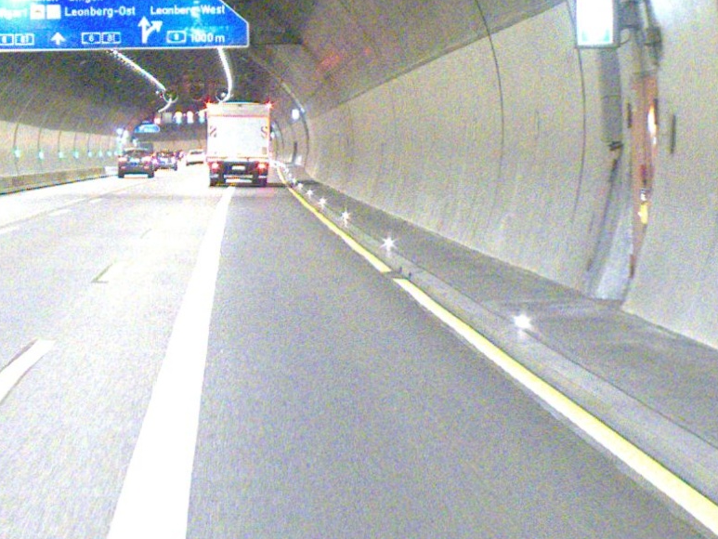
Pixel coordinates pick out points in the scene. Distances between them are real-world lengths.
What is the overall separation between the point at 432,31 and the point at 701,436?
4504 cm

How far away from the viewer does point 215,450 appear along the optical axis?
1614cm

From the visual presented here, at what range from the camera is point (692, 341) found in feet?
77.8

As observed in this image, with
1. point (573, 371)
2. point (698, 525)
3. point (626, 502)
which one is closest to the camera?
point (698, 525)

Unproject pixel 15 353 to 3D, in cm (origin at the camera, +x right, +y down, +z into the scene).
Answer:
(-253, 62, 2340)

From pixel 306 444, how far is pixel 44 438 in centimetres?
139

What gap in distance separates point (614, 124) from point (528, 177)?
9860 mm

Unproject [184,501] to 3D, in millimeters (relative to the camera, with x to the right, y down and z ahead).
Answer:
(-758, 996, 13801)

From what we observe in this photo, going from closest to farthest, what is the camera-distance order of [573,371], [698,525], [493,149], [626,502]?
1. [698,525]
2. [626,502]
3. [573,371]
4. [493,149]

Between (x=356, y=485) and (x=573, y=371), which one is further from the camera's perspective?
(x=573, y=371)

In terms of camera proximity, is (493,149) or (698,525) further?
(493,149)

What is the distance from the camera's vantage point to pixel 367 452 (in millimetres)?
16018

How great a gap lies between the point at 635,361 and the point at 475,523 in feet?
28.9

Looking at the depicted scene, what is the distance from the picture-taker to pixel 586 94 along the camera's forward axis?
36.5 metres

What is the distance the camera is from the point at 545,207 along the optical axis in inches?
1581

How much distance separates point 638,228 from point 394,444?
46.2 ft

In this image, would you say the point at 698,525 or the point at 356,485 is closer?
the point at 698,525

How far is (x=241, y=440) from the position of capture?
1680 cm

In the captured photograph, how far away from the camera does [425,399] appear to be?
19732 millimetres

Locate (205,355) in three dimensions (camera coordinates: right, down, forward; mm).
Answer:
(-1131, 627, 23454)

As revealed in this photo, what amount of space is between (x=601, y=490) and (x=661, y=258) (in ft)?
49.8

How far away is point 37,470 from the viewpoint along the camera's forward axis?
1517 cm

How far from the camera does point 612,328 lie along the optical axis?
25605 mm
